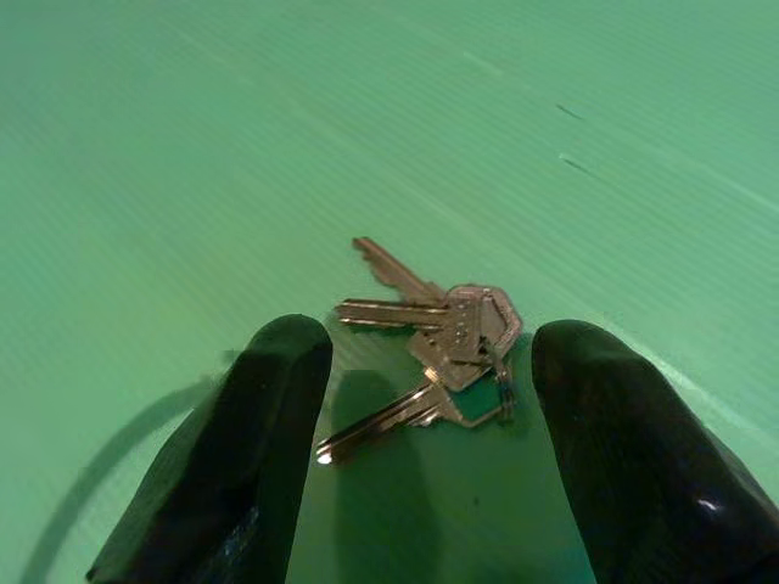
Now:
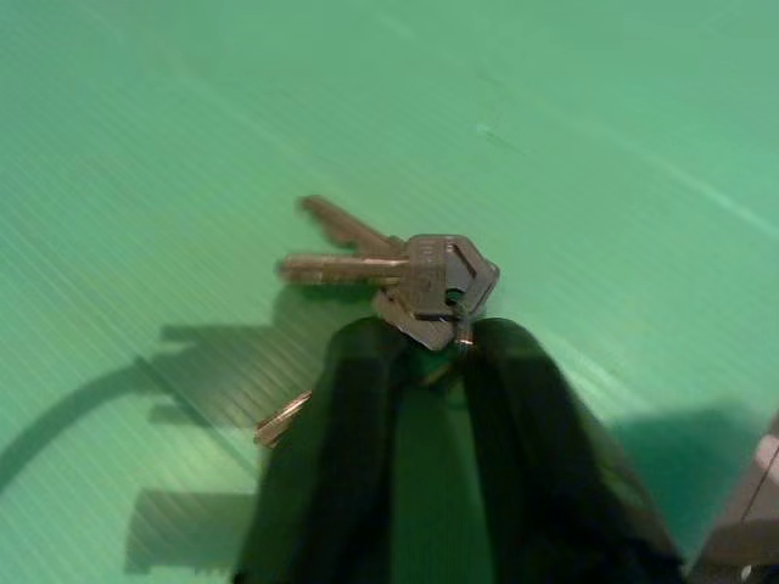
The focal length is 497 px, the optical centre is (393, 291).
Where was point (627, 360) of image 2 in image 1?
[705, 366]
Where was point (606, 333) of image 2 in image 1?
[686, 341]
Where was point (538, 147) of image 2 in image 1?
[620, 176]
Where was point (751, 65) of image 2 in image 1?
out of view
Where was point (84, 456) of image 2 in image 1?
hidden
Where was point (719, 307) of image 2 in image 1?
out of view
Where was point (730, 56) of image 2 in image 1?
out of view
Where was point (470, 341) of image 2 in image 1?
on the gripper
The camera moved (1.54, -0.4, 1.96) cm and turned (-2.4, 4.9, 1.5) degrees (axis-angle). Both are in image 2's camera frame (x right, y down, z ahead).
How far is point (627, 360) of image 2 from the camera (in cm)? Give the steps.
In image 1: (705, 366)
Lens distortion: small
With the camera's turn undone = (705, 366) rotated by (2.4, -4.9, -1.5) degrees = (649, 335)
Parallax in y = 335 - 360 = -25 px
Pixels from centre = 335 - 291 = 44 px
Depth = (focal length · move down - pixels from centre · move ahead) / parallax = (497 · (-0.4) - 44 · 1.96) / (-25) = (-198.8 - 86.24) / (-25) = -285.04 / (-25) = 11.4 cm
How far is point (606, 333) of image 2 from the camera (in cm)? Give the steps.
In image 1: (686, 341)
Lens distortion: small
With the camera's turn undone = (686, 341) rotated by (2.4, -4.9, -1.5) degrees = (631, 312)
Parallax in x = 631 - 606 = 25 px
Pixels from centre = 631 - 393 = 238 px
Depth = (focal length · move right - pixels from centre · move ahead) / parallax = (497 · 1.54 - 238 · 1.96) / 25 = (765.38 - 466.48) / 25 = 298.9 / 25 = 12.0 cm
